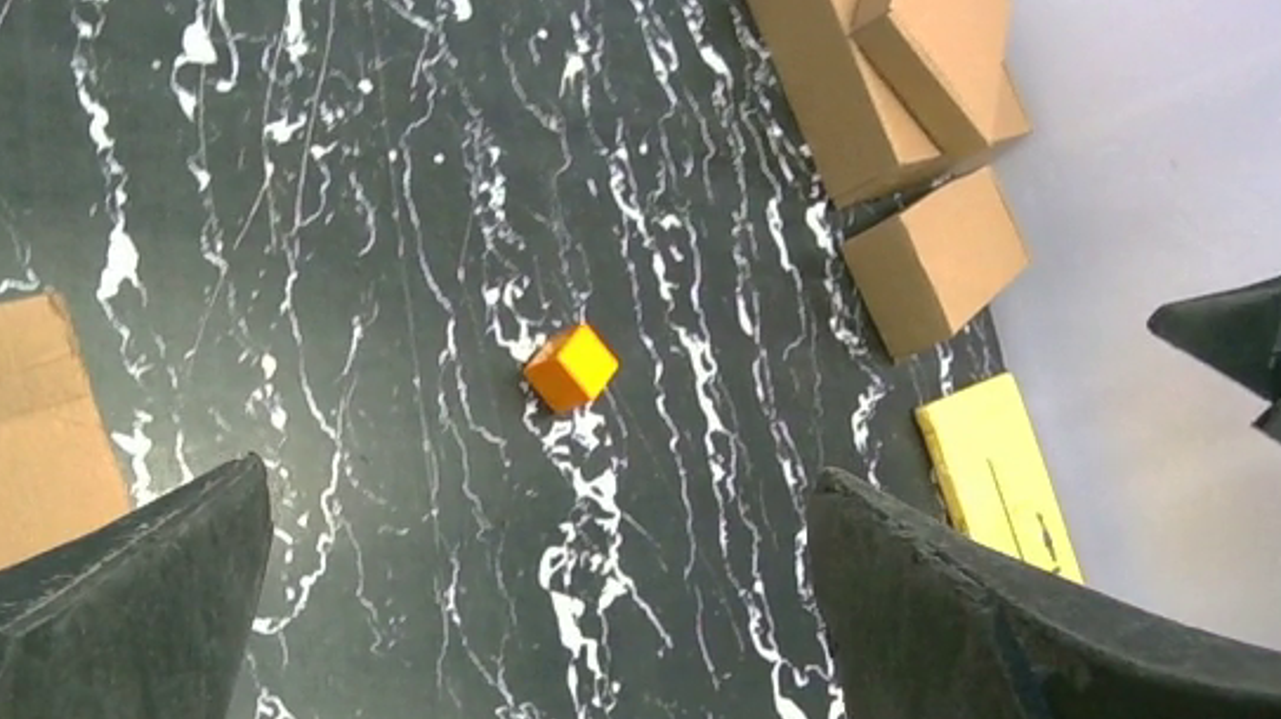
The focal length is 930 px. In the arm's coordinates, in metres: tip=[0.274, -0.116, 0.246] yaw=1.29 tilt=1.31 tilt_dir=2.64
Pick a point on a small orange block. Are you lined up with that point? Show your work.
Small orange block: pixel (569, 373)
Spot straight below the gripper: (115, 606)
Error right in the image ~ 0.178 m
Error up in the image ~ 0.120 m
Image right, in the arm's axes = (cos(yaw), sin(yaw)) = (cos(1.29), sin(1.29)) = (0.277, 0.961)
Image up, in the arm's axes = (-sin(yaw), cos(yaw)) = (-0.961, 0.277)
Move = error right * image right + error up * image up = 0.178 * (0.277, 0.961) + 0.120 * (-0.961, 0.277) = (-0.066, 0.204) m
New position = tip + move = (0.274, -0.116) + (-0.066, 0.204) = (0.208, 0.088) m
Length of the move = sqrt((-0.066)**2 + 0.204**2) = 0.214 m
Lined up (within 0.02 m)? 0.214 >= 0.02, so no
